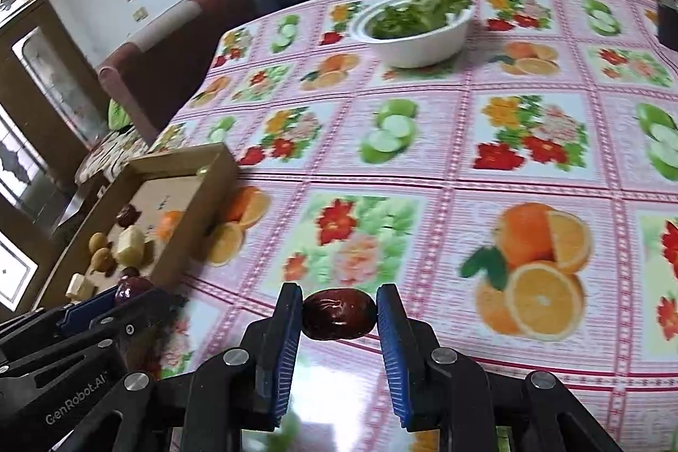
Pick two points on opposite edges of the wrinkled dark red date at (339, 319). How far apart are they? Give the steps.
Actual size ≈ 2.0 cm
Opposite edges: (338, 288), (340, 340)
Size in pixels = √((340 - 338)² + (340 - 288)²) = 52 px
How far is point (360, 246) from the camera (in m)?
0.225
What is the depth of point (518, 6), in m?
0.342
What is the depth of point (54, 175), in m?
2.269
